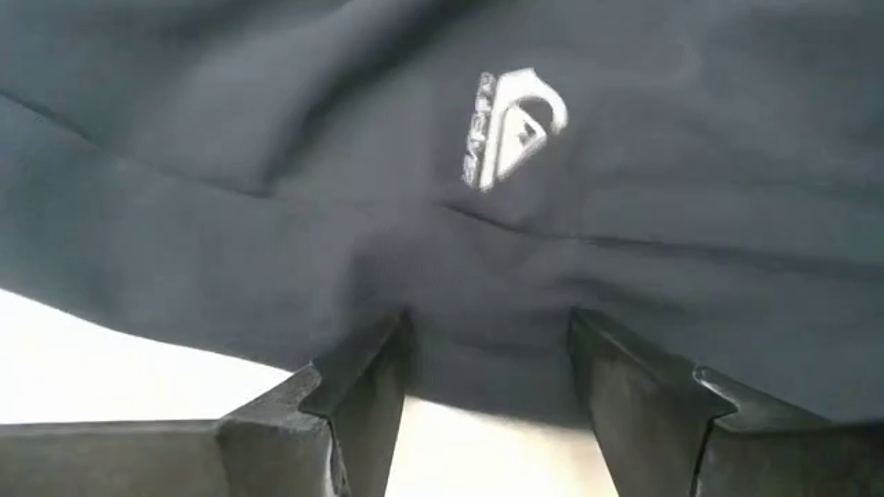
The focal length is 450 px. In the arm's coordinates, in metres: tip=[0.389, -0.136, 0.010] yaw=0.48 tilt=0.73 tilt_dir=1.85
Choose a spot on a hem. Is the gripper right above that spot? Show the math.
Hem: at (486, 338)
Spot straight below the gripper: (482, 334)
Error right in the image ≈ 0.002 m
Error up in the image ≈ -0.001 m
Image right, in the arm's axes = (cos(yaw), sin(yaw)) = (cos(0.48), sin(0.48)) = (0.887, 0.462)
Image up, in the arm's axes = (-sin(yaw), cos(yaw)) = (-0.462, 0.887)
Move = error right × image right + error up × image up = 0.002 × (0.887, 0.462) + (-0.001) × (-0.462, 0.887) = (0.002, 0.000) m
Goal = tip + move = (0.389, -0.136) + (0.002, 0.000) = (0.391, -0.136) m
Length of the move = √(0.002² + 0.000²) = 0.002 m
Lined up (within 0.02 m)? 0.002 < 0.02, so yes
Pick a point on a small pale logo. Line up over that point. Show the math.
Small pale logo: at (514, 127)
Spot straight below the gripper: (482, 334)
Error right in the image ≈ 0.009 m
Error up in the image ≈ 0.057 m
Image right, in the arm's axes = (cos(yaw), sin(yaw)) = (cos(0.48), sin(0.48)) = (0.887, 0.462)
Image up, in the arm's axes = (-sin(yaw), cos(yaw)) = (-0.462, 0.887)
Move = error right × image right + error up × image up = 0.009 × (0.887, 0.462) + 0.057 × (-0.462, 0.887) = (-0.018, 0.055) m
Goal = tip + move = (0.389, -0.136) + (-0.018, 0.055) = (0.371, -0.081) m
Length of the move = √((-0.018)² + 0.055²) = 0.058 m
Lined up before the move (within 0.02 m)? 0.058 ≥ 0.02, so no
